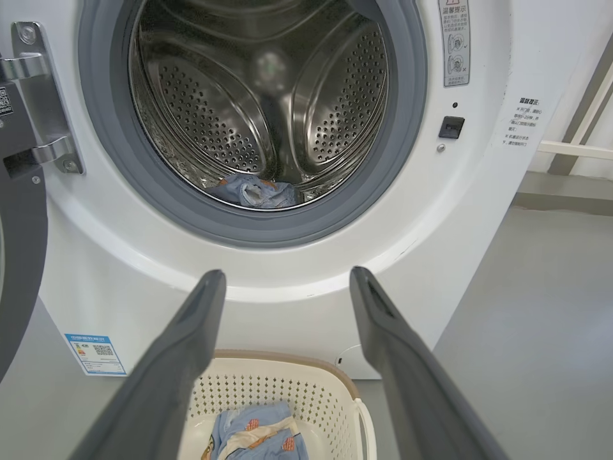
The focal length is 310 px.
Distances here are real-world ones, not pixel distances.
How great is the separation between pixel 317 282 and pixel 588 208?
4.577 feet

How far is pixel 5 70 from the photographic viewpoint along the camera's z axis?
0.759ft

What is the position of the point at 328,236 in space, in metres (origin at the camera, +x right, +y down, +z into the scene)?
(0.028, 0.008, 0.400)

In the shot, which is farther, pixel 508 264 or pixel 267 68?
pixel 508 264

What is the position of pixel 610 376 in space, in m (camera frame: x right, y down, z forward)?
(0.616, 0.298, 0.617)

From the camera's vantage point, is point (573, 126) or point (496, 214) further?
point (573, 126)

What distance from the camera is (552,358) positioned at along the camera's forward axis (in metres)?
0.646

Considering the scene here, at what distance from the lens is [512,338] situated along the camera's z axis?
0.684m

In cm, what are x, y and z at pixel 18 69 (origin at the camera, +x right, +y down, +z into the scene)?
(-24.2, -13.5, 23.8)

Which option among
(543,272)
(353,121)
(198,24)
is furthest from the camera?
(543,272)

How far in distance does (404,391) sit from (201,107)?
0.698 m

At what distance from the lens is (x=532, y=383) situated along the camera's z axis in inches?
23.54

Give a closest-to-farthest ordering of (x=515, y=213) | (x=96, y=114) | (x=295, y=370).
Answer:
1. (x=96, y=114)
2. (x=295, y=370)
3. (x=515, y=213)

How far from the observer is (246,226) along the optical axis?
1.283 feet

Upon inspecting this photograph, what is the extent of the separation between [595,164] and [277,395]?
1.756m

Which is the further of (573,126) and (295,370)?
(573,126)

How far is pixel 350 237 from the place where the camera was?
39.9 cm

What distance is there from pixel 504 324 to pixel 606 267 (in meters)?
0.524

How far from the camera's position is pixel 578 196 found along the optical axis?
1239mm

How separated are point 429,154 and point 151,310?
405 millimetres

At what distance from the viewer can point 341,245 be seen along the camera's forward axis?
405mm

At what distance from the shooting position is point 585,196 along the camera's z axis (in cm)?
125.8

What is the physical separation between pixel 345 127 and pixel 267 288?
0.421 m
